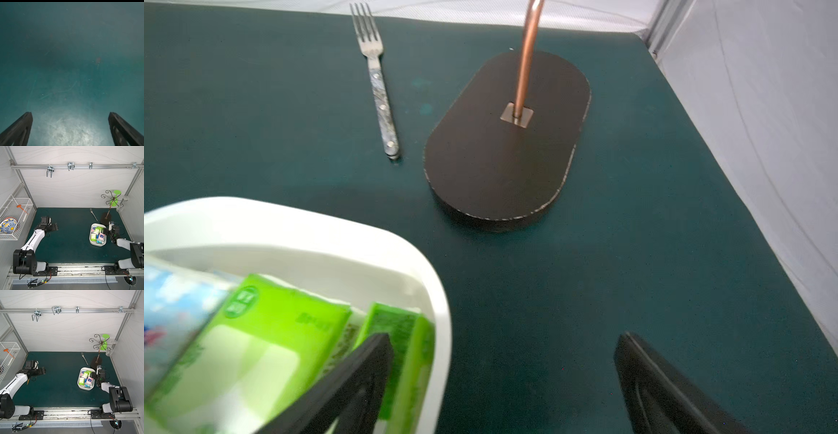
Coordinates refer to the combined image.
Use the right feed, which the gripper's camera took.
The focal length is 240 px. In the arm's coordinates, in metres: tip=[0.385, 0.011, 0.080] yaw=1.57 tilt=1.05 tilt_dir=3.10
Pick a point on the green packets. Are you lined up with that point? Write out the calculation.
Green packets: at (268, 339)
Where the gripper would land if it went straight down: (493, 365)
Error right in the picture ≈ -0.097 m
Error up in the picture ≈ 0.004 m
Picture right, in the arm's axes = (cos(yaw), sin(yaw)) = (cos(1.57), sin(1.57)) = (0.001, 1.000)
Picture up, in the arm's axes = (-sin(yaw), cos(yaw)) = (-1.000, 0.001)
Move = error right · picture right + error up · picture up = -0.097 · (0.001, 1.000) + 0.004 · (-1.000, 0.001) = (-0.004, -0.097) m
Target = tip + move = (0.385, 0.011) + (-0.004, -0.097) = (0.381, -0.086) m
Distance to move = √((-0.004)² + (-0.097)²) = 0.097 m
Lined up (within 0.02 m)? 0.097 ≥ 0.02, so no
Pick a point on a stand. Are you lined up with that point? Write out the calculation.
Stand: at (503, 150)
Where the gripper would land if it went straight down: (493, 365)
Error right in the picture ≈ 0.006 m
Error up in the picture ≈ 0.157 m
Picture right, in the arm's axes = (cos(yaw), sin(yaw)) = (cos(1.57), sin(1.57)) = (0.001, 1.000)
Picture up, in the arm's axes = (-sin(yaw), cos(yaw)) = (-1.000, 0.001)
Move = error right · picture right + error up · picture up = 0.006 · (0.001, 1.000) + 0.157 · (-1.000, 0.001) = (-0.157, 0.006) m
Target = tip + move = (0.385, 0.011) + (-0.157, 0.006) = (0.228, 0.017) m
Distance to move = √((-0.157)² + 0.006²) = 0.157 m
Lined up (within 0.02 m)? 0.157 ≥ 0.02, so no
